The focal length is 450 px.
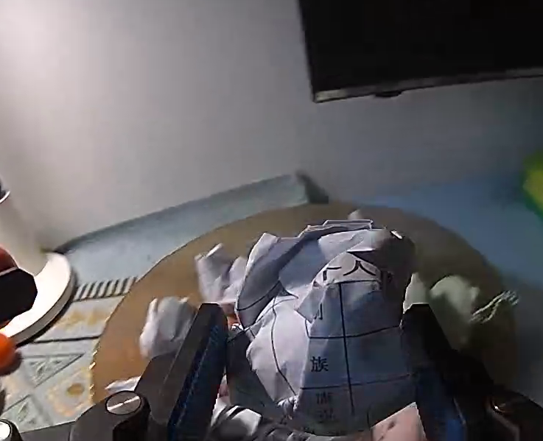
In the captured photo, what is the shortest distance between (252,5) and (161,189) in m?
0.232

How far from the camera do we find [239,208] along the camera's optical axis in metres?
0.513

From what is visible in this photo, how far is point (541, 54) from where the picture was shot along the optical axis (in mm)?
328

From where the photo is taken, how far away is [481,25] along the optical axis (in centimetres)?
32.0

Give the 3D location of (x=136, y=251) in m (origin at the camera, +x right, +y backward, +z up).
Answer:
(-0.160, -0.521, -0.037)

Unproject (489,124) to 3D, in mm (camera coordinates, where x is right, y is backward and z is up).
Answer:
(255, -481, 112)

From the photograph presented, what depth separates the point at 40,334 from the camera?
42.2cm

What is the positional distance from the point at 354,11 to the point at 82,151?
34.0cm

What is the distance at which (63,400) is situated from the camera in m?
0.342

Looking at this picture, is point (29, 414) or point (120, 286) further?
point (120, 286)

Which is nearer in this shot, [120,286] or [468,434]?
[468,434]

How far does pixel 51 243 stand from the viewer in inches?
21.73

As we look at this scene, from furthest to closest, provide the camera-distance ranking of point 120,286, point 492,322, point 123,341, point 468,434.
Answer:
point 120,286, point 123,341, point 492,322, point 468,434

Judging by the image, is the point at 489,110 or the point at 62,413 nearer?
the point at 62,413

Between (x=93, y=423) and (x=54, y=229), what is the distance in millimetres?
532

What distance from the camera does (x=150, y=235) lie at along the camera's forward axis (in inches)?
20.90

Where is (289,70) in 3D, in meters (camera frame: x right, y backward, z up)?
(0.018, -0.452, 0.155)

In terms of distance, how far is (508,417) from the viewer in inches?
2.62

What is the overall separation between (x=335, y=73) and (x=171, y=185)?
25.0cm

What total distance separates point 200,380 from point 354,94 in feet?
1.016

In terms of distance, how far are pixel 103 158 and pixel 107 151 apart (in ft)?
0.037

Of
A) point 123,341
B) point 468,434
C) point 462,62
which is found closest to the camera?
point 468,434

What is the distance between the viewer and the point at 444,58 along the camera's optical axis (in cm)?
33.7
